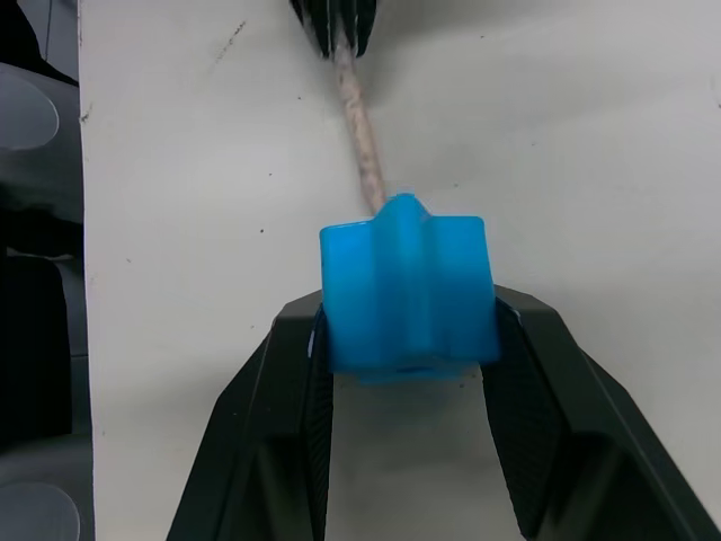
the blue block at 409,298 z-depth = 7.3 cm
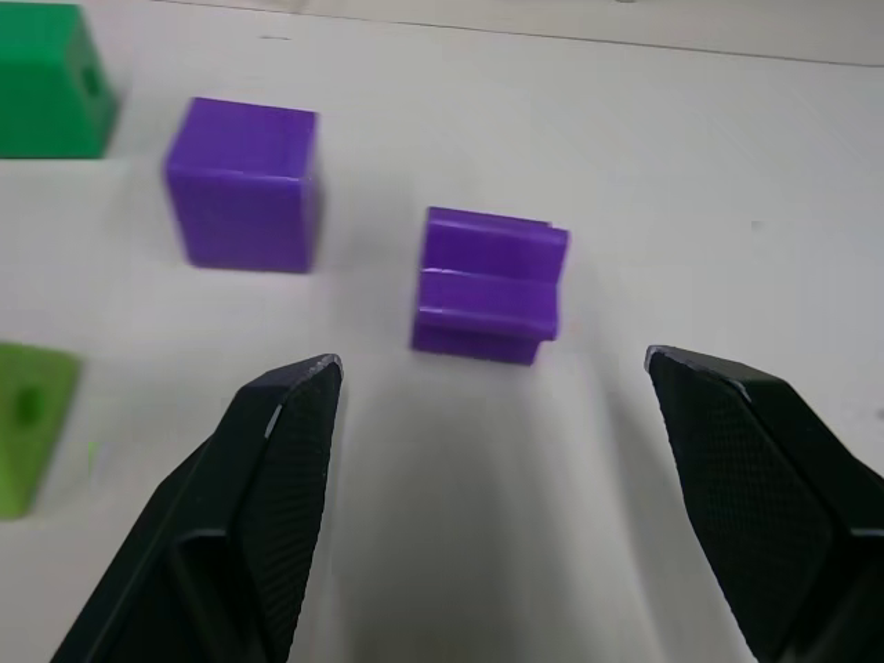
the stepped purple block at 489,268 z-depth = 12.1 cm
